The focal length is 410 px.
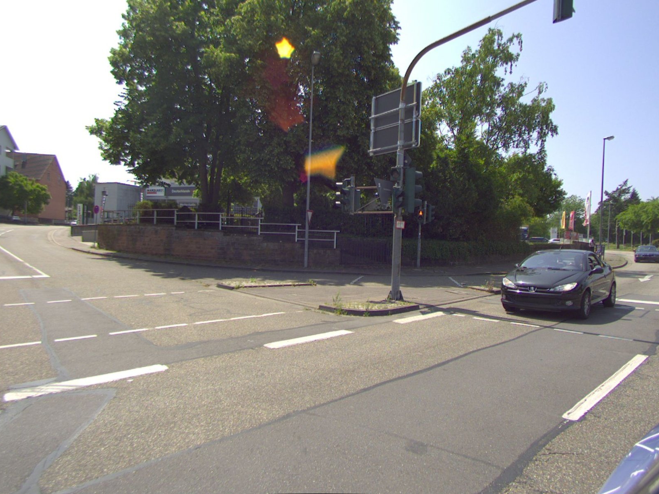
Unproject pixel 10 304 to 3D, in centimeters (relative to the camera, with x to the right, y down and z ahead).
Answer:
(-689, 119, 870)

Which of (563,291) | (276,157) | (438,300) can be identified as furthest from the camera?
(276,157)

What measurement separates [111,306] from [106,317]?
1345 mm

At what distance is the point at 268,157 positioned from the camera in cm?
2173

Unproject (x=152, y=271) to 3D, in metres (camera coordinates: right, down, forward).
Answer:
(-7.15, 0.97, 16.38)

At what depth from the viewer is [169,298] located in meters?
10.1

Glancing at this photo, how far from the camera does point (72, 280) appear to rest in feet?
42.3

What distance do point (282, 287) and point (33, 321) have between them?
670 cm

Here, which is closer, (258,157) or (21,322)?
(21,322)

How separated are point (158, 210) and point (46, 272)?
14.7m

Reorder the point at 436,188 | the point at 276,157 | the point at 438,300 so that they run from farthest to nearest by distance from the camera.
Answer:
the point at 436,188
the point at 276,157
the point at 438,300

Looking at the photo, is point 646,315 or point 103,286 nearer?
point 646,315

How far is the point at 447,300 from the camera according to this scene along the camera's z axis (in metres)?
10.5

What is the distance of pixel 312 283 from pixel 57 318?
7.45 metres

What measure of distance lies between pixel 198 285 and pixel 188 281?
93cm

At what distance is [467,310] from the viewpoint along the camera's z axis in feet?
30.1

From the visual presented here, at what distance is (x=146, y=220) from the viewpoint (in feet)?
95.3

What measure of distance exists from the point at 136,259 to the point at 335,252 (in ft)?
35.3

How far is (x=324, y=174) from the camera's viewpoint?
23.2 metres

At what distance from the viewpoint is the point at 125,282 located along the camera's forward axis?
1302 centimetres

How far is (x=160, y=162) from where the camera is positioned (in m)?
26.7

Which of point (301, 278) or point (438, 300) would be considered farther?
point (301, 278)

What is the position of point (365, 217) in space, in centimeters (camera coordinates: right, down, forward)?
(205, -162, 2319)
